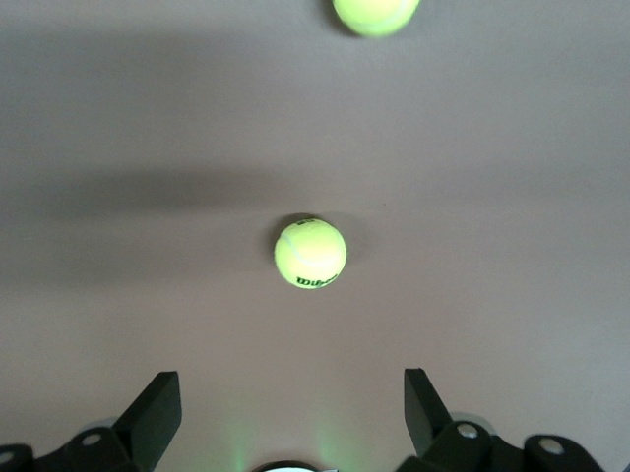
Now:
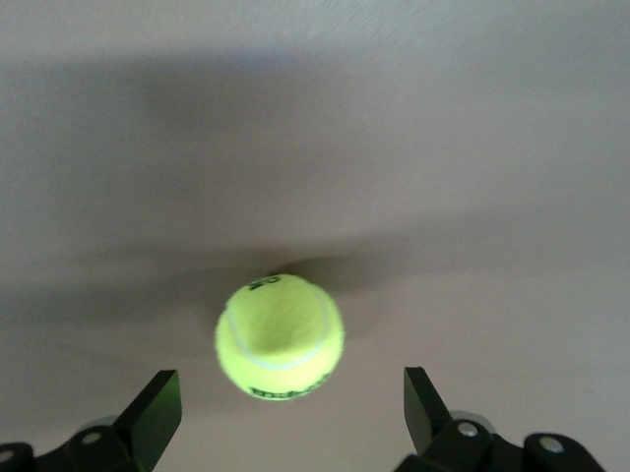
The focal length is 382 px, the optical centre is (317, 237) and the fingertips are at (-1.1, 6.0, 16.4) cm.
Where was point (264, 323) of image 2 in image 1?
[307, 242]
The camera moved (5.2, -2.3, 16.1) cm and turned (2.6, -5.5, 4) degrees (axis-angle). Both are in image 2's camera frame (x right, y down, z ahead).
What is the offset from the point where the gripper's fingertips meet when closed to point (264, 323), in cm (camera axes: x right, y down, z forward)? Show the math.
In image 1: (307, 242)
Lens distortion: small
With the camera's turn undone = (307, 242) rotated by (-2.6, 5.5, -4) degrees = (345, 259)
Disparity in x = 345 - 264 = 81 px
Pixels from centre = 345 - 317 = 28 px
Depth = (focal length * move right - pixels from centre * move ahead) / disparity = (382 * 5.2 - 28 * 16.1) / 81 = (1986.4 - 450.8) / 81 = 1535.6 / 81 = 19.0 cm
Right of the camera = (x - centre x) * depth / focal length = (264 - 317) * 19.0 / 382 = -2.6 cm
Down from the camera = (y - centre y) * depth / focal length = (323 - 237) * 19.0 / 382 = 4.3 cm
Offset = (right, down, depth) - fingertips = (-2.6, 4.3, 19.0) - (-1.1, 6.0, 16.4) = (-1.5, -1.7, 2.6) cm
Between the fingers? no
